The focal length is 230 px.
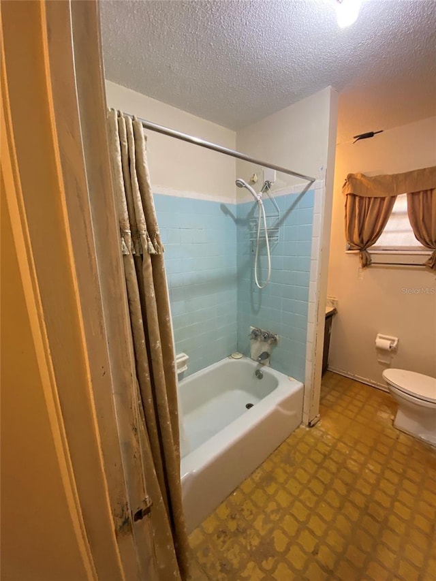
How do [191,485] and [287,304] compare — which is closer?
[191,485]

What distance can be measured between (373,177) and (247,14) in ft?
5.34

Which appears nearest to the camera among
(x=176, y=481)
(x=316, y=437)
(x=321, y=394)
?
(x=176, y=481)

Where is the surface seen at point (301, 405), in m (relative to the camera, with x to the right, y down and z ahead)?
(0.66, 0.90, 1.80)

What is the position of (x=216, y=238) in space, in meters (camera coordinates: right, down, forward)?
(-0.01, -0.45, 1.96)

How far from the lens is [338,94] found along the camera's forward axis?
1.49 meters

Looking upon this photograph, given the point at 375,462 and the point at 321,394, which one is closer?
the point at 375,462

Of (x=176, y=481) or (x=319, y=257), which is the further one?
(x=319, y=257)

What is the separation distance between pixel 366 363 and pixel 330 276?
3.05 ft

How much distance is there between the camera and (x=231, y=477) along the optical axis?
1.34 metres

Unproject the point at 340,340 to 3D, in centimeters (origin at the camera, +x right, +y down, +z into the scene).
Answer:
(130, 53, 244)

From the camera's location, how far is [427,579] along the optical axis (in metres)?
0.98

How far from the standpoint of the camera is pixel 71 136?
0.31 metres

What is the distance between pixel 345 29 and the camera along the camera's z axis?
1027 mm

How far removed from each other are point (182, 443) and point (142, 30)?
200cm

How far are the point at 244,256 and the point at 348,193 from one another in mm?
1132

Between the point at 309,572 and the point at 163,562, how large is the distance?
0.68 metres

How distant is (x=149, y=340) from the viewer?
0.81 meters

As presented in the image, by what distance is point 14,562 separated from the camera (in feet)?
1.15

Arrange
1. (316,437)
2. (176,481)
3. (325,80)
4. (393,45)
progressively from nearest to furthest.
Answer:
(176,481), (393,45), (325,80), (316,437)

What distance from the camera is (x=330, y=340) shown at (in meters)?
2.51

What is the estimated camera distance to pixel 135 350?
757mm

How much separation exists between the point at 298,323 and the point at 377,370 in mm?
1164
